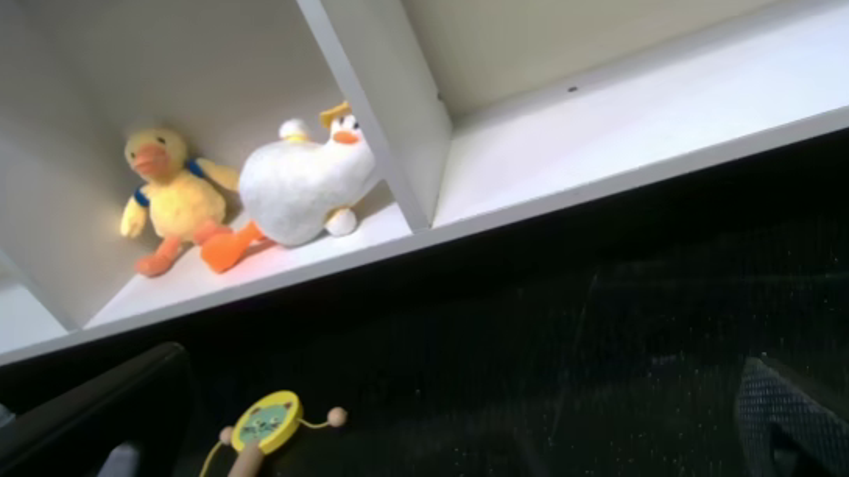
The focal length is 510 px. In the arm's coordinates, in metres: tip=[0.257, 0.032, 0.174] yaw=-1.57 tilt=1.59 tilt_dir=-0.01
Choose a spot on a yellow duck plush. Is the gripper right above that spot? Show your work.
Yellow duck plush: pixel (178, 198)
Spot straight below the gripper: below the image
Error right in the image ≈ -0.264 m
Error up in the image ≈ 0.325 m
Image right, in the arm's axes = (cos(yaw), sin(yaw)) = (cos(-1.57), sin(-1.57)) = (0.001, -1.000)
Image up, in the arm's axes = (-sin(yaw), cos(yaw)) = (1.000, 0.001)
Move = error right × image right + error up × image up = -0.264 × (0.001, -1.000) + 0.325 × (1.000, 0.001) = (0.325, 0.264) m
Target = tip + move = (0.257, 0.032) + (0.325, 0.264) = (0.582, 0.296) m
Length of the move = √(0.325² + 0.264²) = 0.419 m
Lined up (within 0.02 m)? 0.419 ≥ 0.02, so no
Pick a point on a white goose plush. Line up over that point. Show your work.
White goose plush: pixel (306, 180)
Spot straight below the gripper: below the image
Error right in the image ≈ -0.112 m
Error up in the image ≈ 0.241 m
Image right, in the arm's axes = (cos(yaw), sin(yaw)) = (cos(-1.57), sin(-1.57)) = (0.001, -1.000)
Image up, in the arm's axes = (-sin(yaw), cos(yaw)) = (1.000, 0.001)
Move = error right × image right + error up × image up = -0.112 × (0.001, -1.000) + 0.241 × (1.000, 0.001) = (0.241, 0.112) m
Target = tip + move = (0.257, 0.032) + (0.241, 0.112) = (0.498, 0.144) m
Length of the move = √(0.241² + 0.112²) = 0.266 m
Already lined up (within 0.02 m)? 0.266 ≥ 0.02, so no
